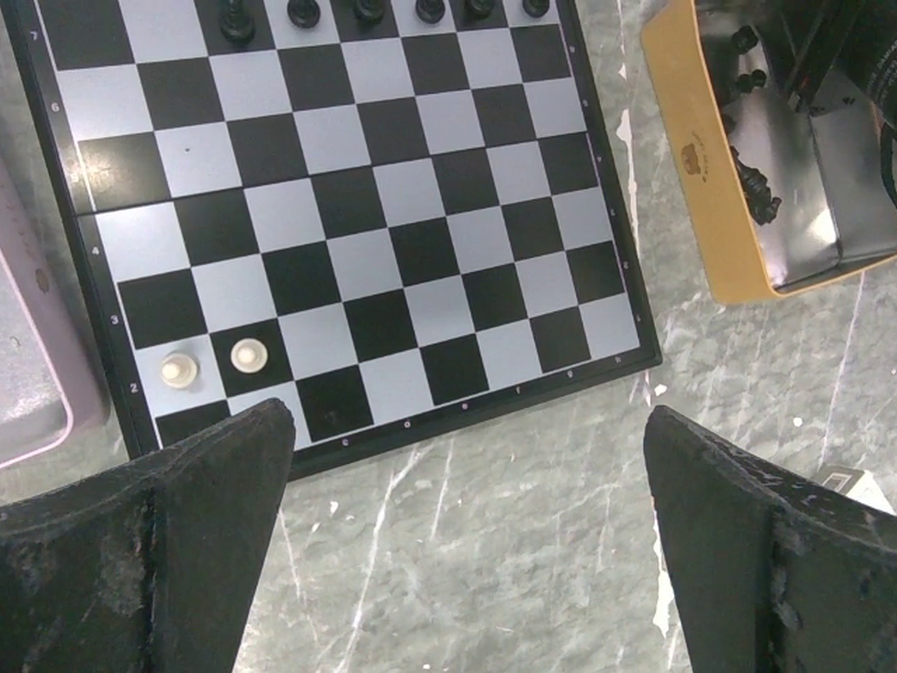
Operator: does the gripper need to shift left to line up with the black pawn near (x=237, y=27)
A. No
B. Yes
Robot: B. Yes
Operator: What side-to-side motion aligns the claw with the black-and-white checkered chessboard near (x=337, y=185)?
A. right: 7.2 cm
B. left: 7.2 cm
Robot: B. left: 7.2 cm
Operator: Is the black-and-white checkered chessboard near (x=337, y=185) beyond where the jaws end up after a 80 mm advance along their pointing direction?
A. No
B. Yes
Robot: B. Yes
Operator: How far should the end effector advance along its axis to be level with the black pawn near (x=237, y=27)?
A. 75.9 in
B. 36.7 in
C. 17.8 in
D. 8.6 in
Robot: D. 8.6 in
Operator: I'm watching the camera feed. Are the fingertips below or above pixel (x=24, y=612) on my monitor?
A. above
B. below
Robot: A. above
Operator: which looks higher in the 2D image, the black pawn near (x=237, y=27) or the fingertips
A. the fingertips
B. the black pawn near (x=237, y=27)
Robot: B. the black pawn near (x=237, y=27)
